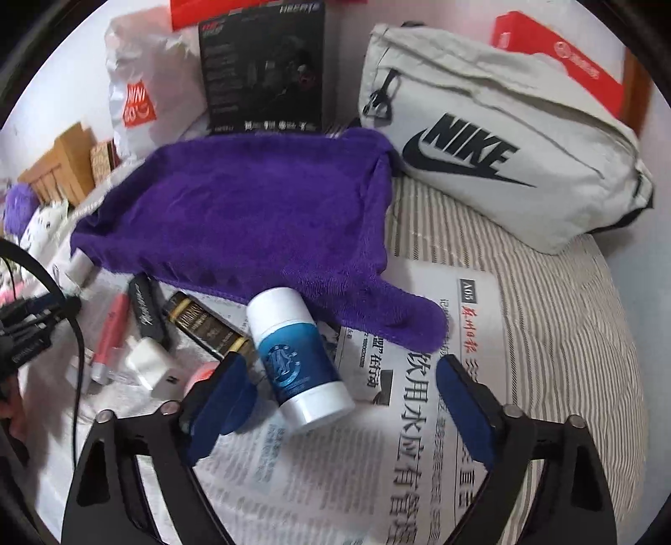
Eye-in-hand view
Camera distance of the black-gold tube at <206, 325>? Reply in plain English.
Roughly 151 mm from the viewpoint.
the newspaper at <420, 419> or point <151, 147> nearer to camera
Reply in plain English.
It looks like the newspaper at <420, 419> is nearer.
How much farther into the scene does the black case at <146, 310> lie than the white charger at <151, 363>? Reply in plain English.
The black case at <146, 310> is 36 mm farther back.
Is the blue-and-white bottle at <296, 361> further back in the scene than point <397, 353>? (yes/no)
No
